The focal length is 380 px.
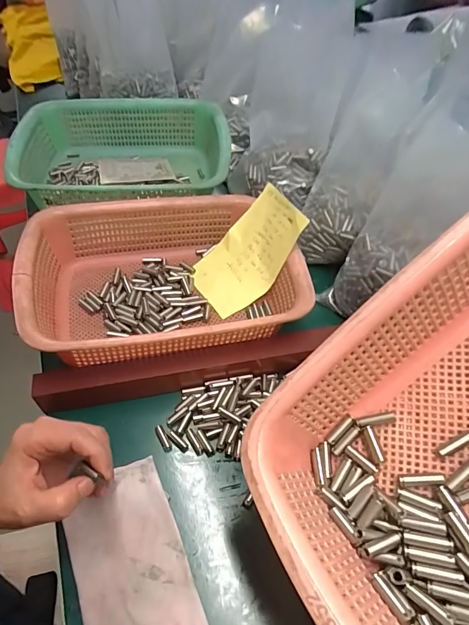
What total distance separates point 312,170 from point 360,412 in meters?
0.379

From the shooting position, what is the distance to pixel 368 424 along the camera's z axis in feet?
0.861

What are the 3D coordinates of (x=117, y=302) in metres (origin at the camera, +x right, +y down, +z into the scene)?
(-0.139, -0.010, 0.442)

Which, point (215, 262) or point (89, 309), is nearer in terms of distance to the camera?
point (89, 309)

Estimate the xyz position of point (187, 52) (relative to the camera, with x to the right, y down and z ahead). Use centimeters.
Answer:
(-8.7, -45.1, 71.2)

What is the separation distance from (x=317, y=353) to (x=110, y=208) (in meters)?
0.338

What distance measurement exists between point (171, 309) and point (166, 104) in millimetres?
346

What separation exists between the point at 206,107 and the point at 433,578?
0.630 metres

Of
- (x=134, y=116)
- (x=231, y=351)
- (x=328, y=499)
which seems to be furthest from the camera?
(x=134, y=116)

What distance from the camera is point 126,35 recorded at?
2.324 feet

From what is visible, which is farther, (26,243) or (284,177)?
(284,177)

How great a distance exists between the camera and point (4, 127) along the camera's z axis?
77.66 inches

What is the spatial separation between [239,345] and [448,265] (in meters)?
0.210

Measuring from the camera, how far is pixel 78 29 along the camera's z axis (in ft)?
2.411

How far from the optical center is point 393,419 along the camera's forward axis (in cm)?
26.0

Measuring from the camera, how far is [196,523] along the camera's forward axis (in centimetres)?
30.5

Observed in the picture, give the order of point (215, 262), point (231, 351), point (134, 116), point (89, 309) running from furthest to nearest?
point (134, 116), point (215, 262), point (89, 309), point (231, 351)

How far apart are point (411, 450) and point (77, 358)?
0.290 metres

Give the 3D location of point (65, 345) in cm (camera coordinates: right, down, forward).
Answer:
(-14.8, 3.0, 31.7)

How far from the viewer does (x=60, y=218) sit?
1.441 ft

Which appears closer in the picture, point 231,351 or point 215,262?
point 231,351

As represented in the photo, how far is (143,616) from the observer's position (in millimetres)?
253

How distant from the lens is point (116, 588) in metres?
0.262
